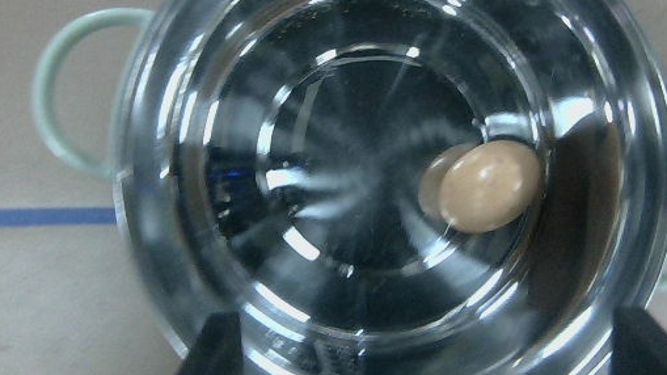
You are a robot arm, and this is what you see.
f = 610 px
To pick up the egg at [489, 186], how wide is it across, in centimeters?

roughly 4.3 centimeters

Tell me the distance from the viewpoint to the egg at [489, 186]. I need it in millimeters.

roughly 315 millimeters

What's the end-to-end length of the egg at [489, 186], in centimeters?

roughly 6.0 centimeters

